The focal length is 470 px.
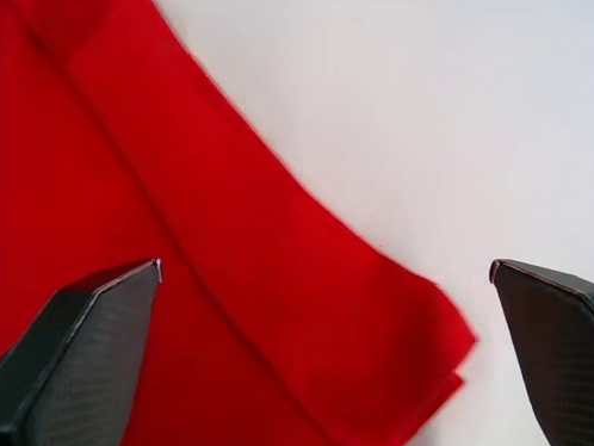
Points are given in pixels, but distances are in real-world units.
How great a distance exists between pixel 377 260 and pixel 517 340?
0.175ft

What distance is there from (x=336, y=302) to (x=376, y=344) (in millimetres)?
16

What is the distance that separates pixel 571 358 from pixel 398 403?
0.056 m

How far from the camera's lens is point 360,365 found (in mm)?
121

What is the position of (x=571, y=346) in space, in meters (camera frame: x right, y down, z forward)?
(0.043, 0.019, 0.071)

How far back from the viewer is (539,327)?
0.081 metres

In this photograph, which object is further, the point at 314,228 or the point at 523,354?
the point at 314,228

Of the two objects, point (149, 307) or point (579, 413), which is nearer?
point (579, 413)

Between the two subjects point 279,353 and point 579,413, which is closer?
point 579,413

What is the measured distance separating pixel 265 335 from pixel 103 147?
3.73 inches

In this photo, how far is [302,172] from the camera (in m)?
0.163

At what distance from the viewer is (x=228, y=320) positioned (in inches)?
4.92

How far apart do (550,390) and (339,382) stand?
5.4cm

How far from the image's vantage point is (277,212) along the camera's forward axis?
15.0cm

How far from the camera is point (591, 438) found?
0.220 ft

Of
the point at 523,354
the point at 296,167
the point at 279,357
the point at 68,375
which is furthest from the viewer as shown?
the point at 296,167

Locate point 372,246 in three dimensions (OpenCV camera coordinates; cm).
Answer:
(2.3, 0.7, 14.3)

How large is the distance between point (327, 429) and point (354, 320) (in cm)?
2.9

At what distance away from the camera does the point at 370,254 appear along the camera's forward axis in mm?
141

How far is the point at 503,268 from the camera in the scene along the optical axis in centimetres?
9.6

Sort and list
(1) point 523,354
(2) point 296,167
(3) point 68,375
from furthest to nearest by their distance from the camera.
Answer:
(2) point 296,167 → (1) point 523,354 → (3) point 68,375

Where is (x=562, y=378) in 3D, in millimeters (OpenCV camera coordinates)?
(43, 25, 74)

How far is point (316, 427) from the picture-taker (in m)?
0.115
